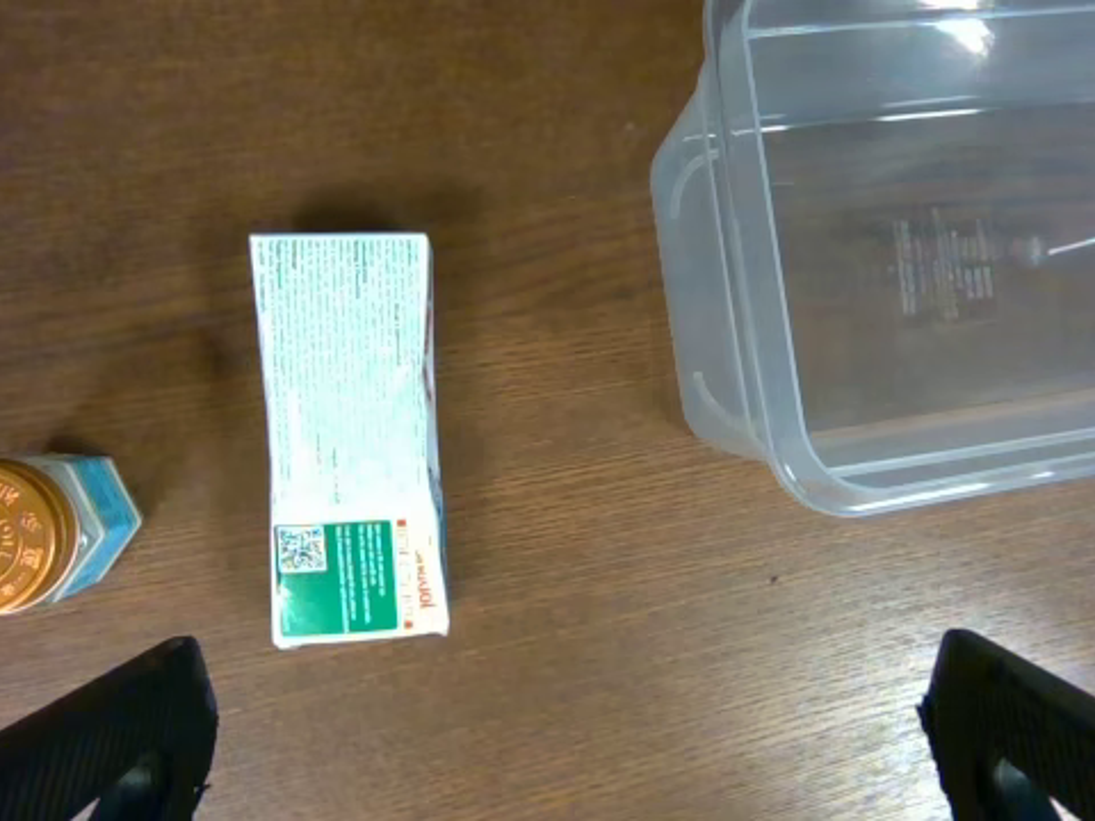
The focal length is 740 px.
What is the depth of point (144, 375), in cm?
23.4
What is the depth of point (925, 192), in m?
0.28
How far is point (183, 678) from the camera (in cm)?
8.8
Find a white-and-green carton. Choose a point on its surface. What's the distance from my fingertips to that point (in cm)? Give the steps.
Where the fingertips would meet: pixel (570, 675), depth ≈ 9.5 cm
White-and-green carton: pixel (343, 283), depth ≈ 21.4 cm
Ahead = object depth - fingertip depth = 21.4 - 9.5 = 11.9 cm
Right of the fingertips ≈ -6.7 cm
Down from the fingertips ≈ -7.1 cm
Distance = √(ahead² + right² + down²) = √(11.9² + (-6.7)² + (-7.1)²) = 15.4 cm
